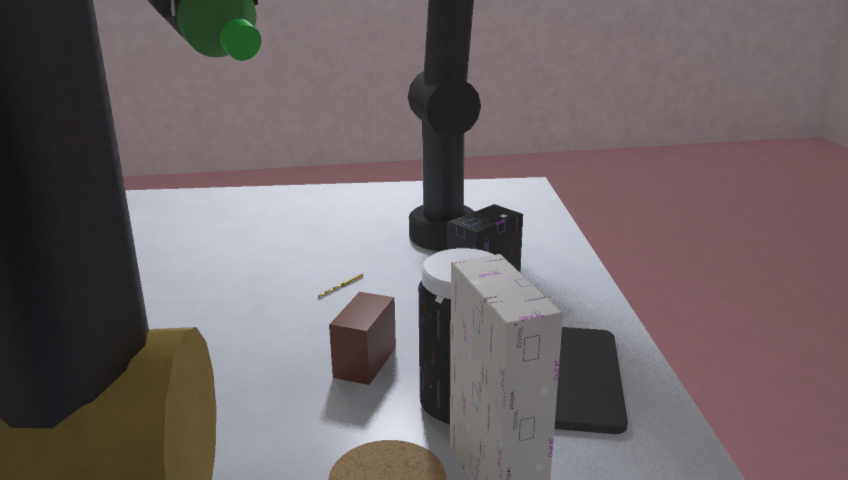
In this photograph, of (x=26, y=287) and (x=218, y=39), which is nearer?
(x=26, y=287)

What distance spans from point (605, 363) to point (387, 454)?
0.755ft

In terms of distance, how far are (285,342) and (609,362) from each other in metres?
0.32

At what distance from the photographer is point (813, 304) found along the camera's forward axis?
8.408 feet

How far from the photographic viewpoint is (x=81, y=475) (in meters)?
0.30

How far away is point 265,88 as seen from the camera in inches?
148.81

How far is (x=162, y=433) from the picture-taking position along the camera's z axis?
30.7cm

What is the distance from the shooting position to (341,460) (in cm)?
58.5

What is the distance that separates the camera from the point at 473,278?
1.683ft

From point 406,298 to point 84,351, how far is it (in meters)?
0.55

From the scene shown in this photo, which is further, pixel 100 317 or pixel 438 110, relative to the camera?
pixel 438 110

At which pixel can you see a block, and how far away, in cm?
(362, 337), 66.5 cm

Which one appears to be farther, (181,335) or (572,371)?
(572,371)

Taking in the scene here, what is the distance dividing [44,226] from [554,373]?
31.9 cm

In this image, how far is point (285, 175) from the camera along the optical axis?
384.0 cm

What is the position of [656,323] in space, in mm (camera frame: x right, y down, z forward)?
(757, 272, 2456)

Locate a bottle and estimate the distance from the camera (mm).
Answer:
[217,27], 601 mm

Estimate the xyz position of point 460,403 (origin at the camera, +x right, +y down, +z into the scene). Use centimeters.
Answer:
(2.7, 12.2, 56.4)

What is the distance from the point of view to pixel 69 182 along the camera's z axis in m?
0.28
